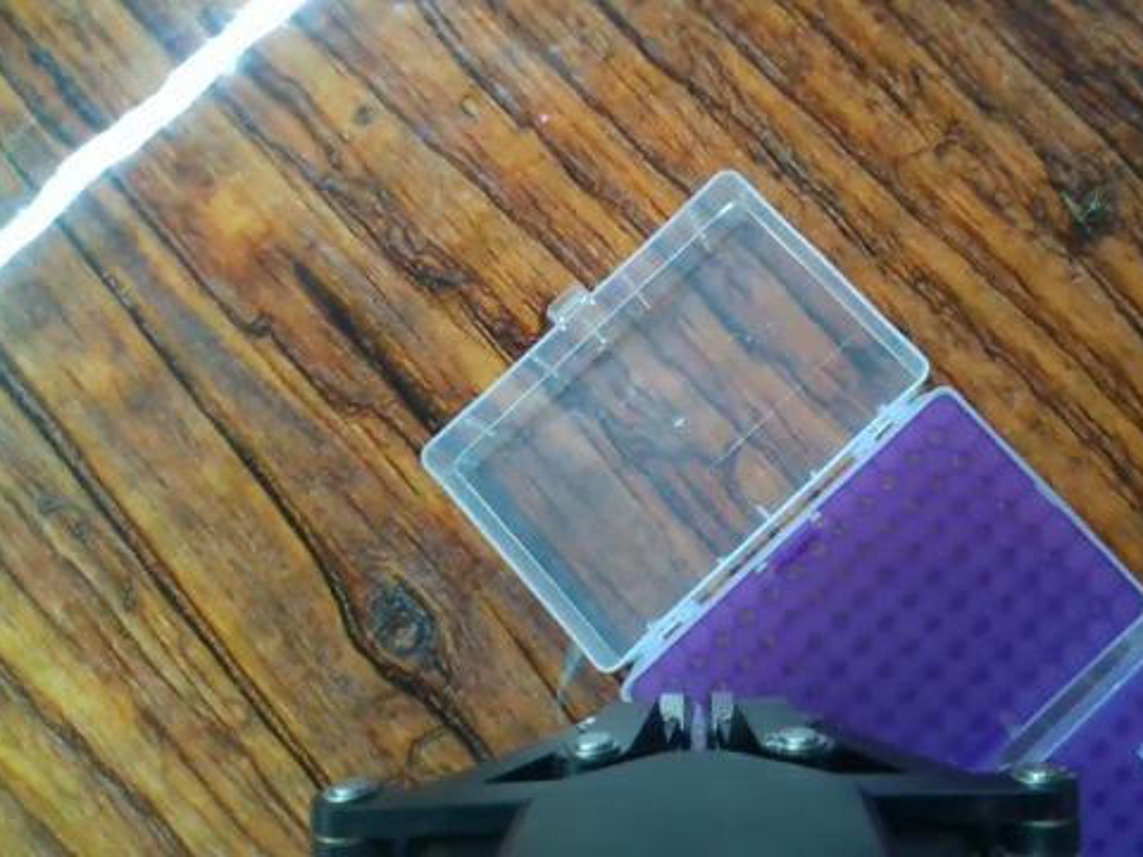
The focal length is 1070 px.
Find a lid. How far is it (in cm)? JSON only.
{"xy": [713, 372], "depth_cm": 33.5}
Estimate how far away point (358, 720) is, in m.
0.334
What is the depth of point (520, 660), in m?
0.334
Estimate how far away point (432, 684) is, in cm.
33.4
